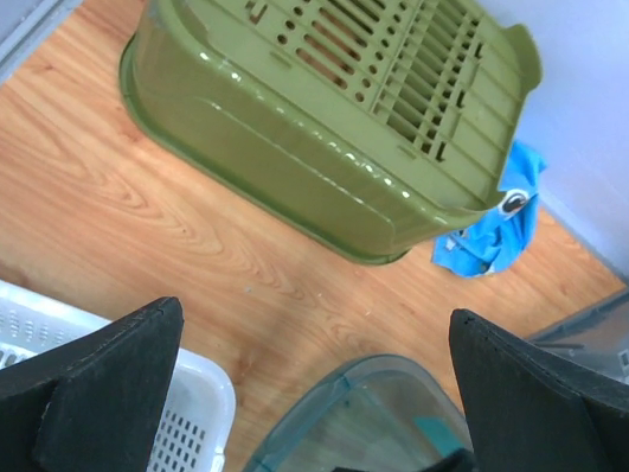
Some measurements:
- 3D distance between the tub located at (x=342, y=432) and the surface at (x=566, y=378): 18 inches
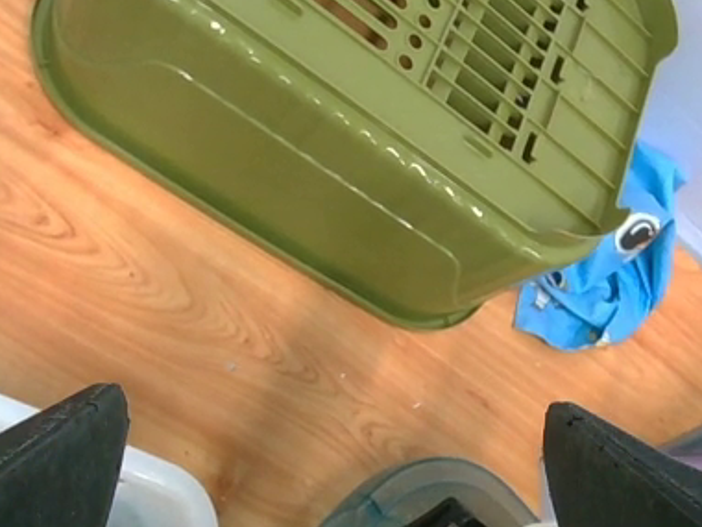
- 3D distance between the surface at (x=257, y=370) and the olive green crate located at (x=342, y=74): 8 inches
